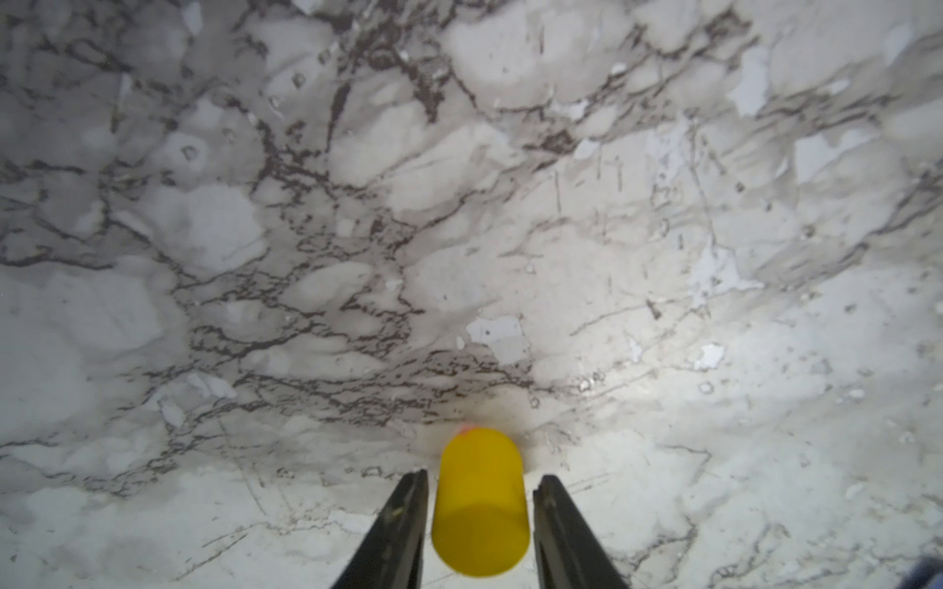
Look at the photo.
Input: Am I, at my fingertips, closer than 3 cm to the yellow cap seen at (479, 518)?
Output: yes
